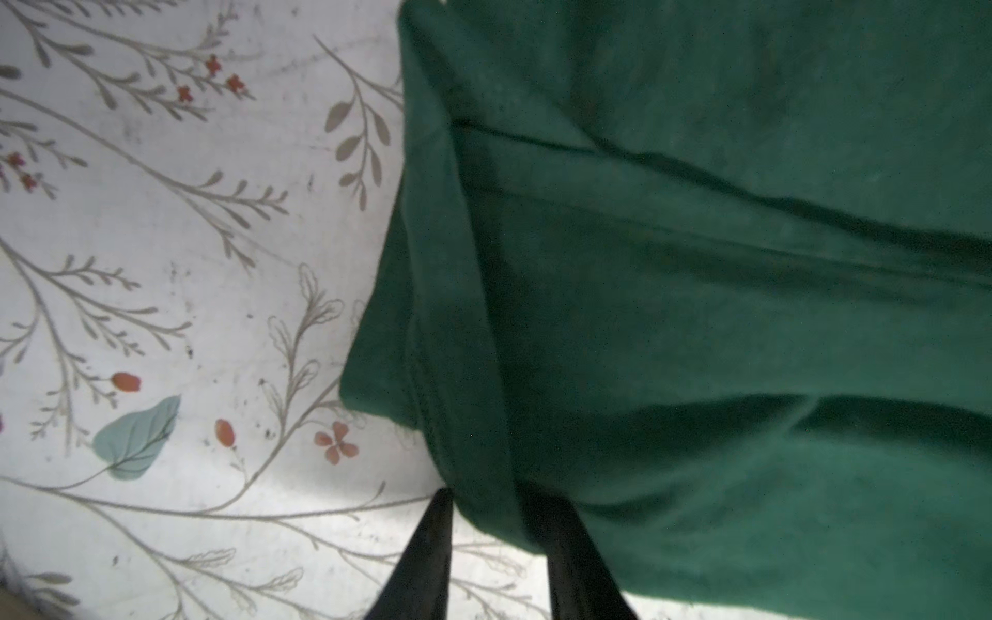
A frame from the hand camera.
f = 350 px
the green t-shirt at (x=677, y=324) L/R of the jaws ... Right
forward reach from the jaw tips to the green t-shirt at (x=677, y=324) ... 13 millimetres
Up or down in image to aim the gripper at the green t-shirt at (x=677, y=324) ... Up
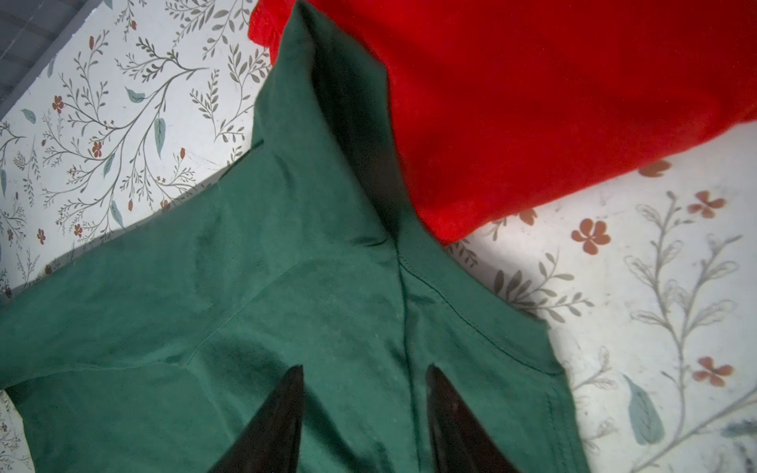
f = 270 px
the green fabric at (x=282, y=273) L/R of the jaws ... Left
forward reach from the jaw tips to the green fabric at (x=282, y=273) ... 90 millimetres
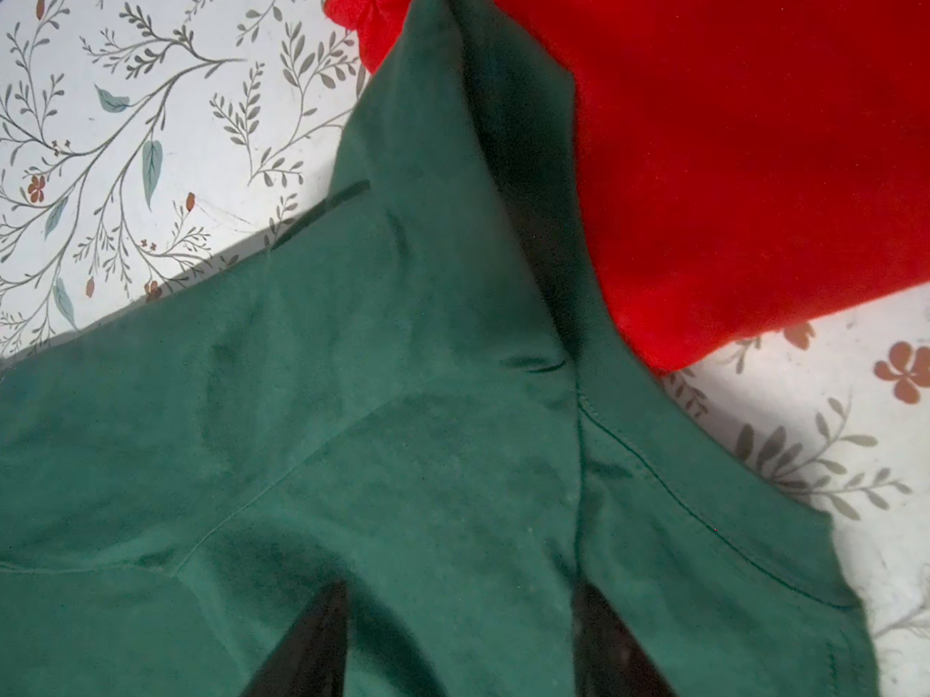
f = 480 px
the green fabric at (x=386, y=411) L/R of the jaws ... Left
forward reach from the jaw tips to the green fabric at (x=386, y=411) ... 92 millimetres
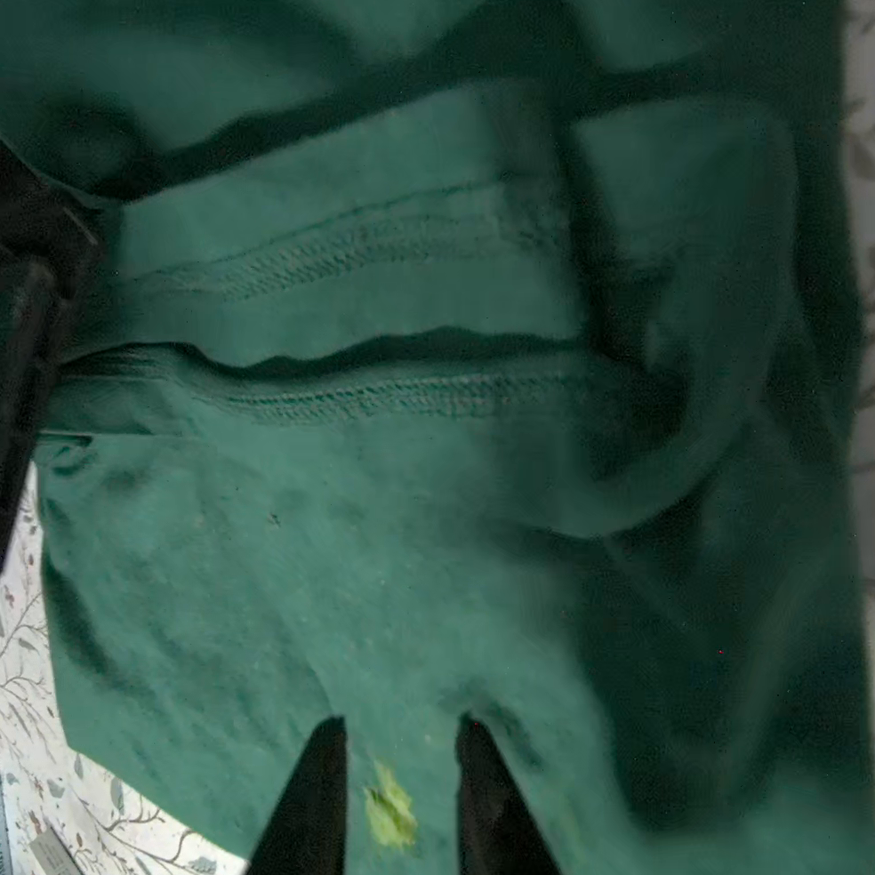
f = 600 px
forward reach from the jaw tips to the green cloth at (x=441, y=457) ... 27 millimetres
